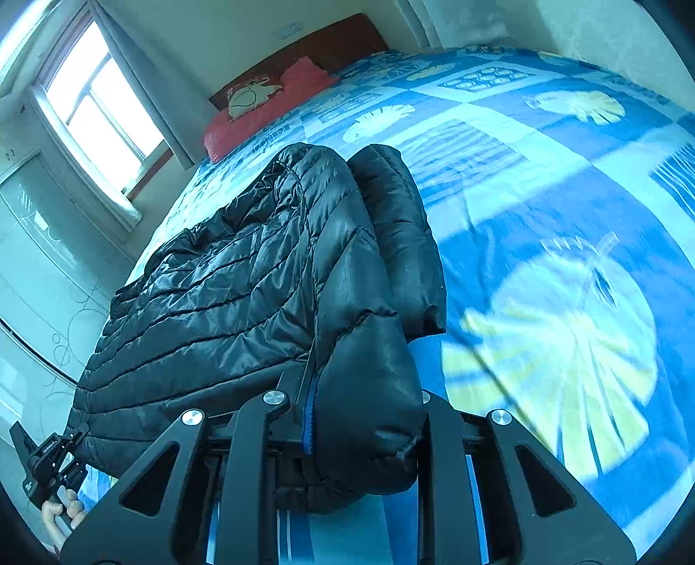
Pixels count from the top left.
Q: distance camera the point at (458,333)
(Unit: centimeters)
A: 14.2 centimeters.
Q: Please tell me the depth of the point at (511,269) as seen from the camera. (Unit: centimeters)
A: 14.5 centimeters.
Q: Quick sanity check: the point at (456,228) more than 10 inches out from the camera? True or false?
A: False.
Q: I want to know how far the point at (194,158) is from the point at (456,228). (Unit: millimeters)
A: 1948 millimeters.
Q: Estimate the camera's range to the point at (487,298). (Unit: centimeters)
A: 14.4 centimeters.
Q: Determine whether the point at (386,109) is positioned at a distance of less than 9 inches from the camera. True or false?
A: False.
